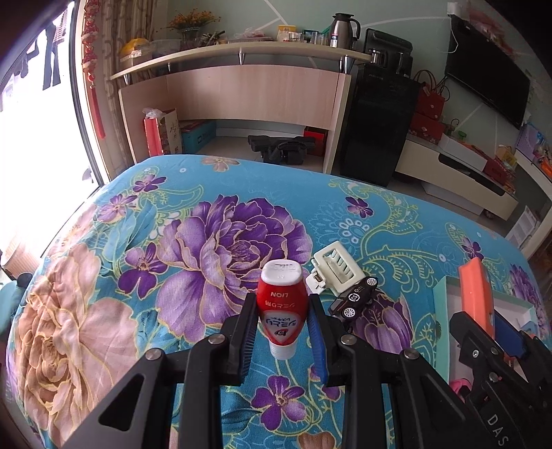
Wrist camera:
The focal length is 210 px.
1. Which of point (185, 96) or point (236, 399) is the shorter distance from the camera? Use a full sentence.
Comparing point (185, 96) and point (236, 399), the smaller distance from the camera belongs to point (236, 399).
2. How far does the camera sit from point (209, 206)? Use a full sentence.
The camera is separated from point (209, 206) by 29.3 cm.
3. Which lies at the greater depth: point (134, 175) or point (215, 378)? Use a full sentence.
Between point (134, 175) and point (215, 378), the one lying at greater depth is point (134, 175).
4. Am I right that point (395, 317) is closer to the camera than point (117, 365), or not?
Nope.
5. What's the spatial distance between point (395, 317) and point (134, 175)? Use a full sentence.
In the real scene, point (395, 317) and point (134, 175) are separated by 49.9 cm, point to point.
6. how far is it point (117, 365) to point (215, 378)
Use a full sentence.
Measured point to point, point (117, 365) and point (215, 378) are 16.8 cm apart.
